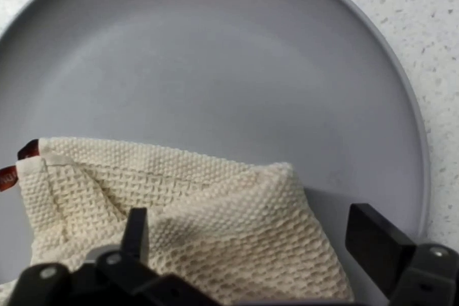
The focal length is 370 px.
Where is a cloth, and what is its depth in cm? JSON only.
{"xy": [155, 173], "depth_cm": 20.0}
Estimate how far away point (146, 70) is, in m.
0.219
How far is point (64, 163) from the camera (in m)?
0.200
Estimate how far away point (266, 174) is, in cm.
18.3
